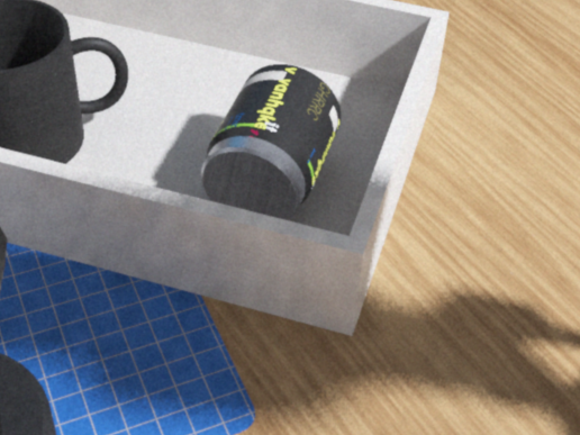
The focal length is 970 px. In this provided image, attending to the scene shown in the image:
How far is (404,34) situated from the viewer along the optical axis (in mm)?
736

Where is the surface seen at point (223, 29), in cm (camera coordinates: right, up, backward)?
(-5.4, 15.3, -78.6)

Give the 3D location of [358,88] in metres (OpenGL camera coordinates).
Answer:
(0.054, 0.103, -0.771)

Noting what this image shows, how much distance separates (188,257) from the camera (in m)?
0.598

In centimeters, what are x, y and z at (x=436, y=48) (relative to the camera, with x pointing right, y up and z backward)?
(10.6, 12.2, -69.6)

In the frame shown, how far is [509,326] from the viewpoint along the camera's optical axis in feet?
2.007

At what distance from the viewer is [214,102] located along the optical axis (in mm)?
751

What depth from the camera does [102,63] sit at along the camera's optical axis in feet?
2.560

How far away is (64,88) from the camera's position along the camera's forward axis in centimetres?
65.8

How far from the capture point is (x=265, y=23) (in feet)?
2.521

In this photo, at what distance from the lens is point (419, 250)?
0.655 metres

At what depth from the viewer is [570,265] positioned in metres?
0.650
